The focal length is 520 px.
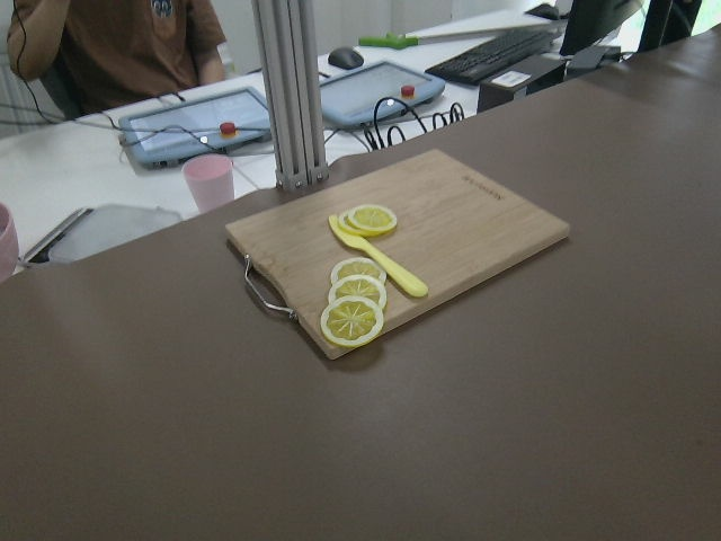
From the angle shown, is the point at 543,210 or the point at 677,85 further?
the point at 677,85

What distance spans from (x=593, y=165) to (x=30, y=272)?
0.73 m

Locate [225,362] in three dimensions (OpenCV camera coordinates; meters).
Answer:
(-0.125, 0.082, 0.484)

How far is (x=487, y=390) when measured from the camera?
454 millimetres

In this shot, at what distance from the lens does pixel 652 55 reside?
1.07m

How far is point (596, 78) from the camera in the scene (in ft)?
3.23

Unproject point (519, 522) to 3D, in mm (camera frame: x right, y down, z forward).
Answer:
(112, 176, 369)

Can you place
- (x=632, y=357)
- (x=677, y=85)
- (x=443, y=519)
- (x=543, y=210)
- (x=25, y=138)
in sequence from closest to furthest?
(x=443, y=519)
(x=632, y=357)
(x=543, y=210)
(x=677, y=85)
(x=25, y=138)

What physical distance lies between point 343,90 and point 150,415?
0.89 meters

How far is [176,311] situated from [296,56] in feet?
1.03

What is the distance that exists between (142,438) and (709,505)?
433 mm

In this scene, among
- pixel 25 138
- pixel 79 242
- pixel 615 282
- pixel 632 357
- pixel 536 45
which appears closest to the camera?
pixel 632 357

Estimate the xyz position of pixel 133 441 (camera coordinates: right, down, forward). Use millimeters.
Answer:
(-185, 136, 425)

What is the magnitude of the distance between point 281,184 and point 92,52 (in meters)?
0.97

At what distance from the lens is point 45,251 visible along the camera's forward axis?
29.01 inches

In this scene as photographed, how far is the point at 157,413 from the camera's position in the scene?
444 millimetres

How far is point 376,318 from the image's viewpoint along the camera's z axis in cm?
48.7

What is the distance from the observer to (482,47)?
1.36 metres

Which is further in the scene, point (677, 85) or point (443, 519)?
point (677, 85)

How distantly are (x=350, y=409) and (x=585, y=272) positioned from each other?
0.30 m

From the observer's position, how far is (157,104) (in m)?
1.17

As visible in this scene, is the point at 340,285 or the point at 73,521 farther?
the point at 340,285

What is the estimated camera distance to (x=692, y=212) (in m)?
0.65
